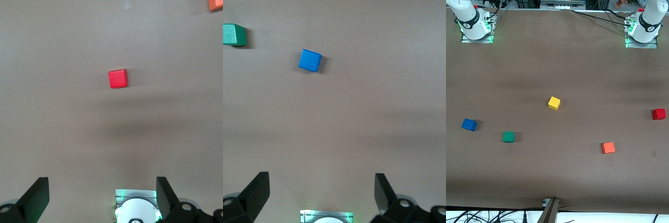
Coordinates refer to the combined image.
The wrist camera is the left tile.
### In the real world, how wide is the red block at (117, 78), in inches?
2

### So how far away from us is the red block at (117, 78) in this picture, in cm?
54

